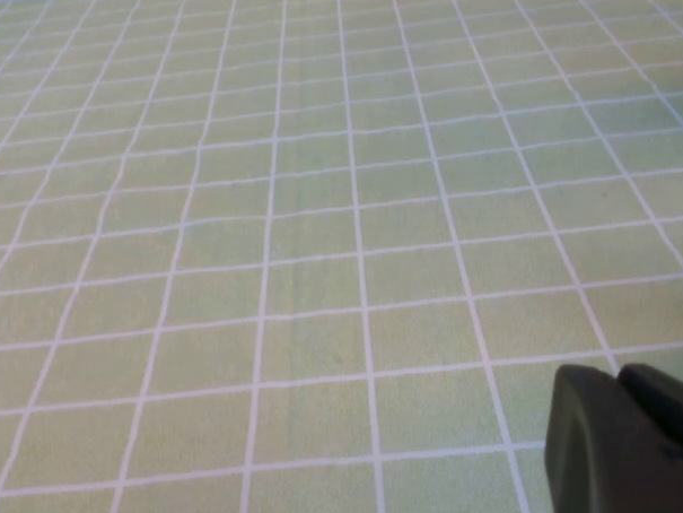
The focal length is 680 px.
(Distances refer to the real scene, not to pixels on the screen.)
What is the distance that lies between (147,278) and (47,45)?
1.116 ft

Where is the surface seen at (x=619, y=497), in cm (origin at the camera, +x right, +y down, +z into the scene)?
(3.0, 2.6, 7.4)

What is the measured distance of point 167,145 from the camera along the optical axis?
43.2 cm

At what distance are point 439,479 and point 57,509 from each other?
5.35 inches

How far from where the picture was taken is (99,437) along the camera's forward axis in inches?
10.41

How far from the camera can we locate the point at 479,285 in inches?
11.99

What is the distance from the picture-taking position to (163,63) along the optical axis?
0.524 m

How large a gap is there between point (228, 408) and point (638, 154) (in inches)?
9.91

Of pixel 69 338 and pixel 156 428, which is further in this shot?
pixel 69 338

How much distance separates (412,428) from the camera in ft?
0.825

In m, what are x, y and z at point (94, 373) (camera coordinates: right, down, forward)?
(-0.105, 0.050, 0.291)

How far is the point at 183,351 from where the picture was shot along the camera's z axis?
29.4 centimetres

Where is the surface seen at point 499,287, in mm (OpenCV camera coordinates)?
(70, 14, 302)

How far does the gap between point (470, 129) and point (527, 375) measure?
185 mm

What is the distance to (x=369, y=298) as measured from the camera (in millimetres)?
306

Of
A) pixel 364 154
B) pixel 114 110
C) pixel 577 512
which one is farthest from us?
pixel 114 110

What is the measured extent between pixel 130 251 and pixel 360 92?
19.1 centimetres

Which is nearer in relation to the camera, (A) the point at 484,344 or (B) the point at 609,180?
(A) the point at 484,344

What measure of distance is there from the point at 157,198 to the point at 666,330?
0.267 metres

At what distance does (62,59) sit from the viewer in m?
0.551

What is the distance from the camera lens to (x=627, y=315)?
0.924 feet

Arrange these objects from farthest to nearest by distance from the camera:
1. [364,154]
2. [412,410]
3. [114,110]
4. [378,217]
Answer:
[114,110]
[364,154]
[378,217]
[412,410]

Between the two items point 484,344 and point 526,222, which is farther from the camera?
point 526,222
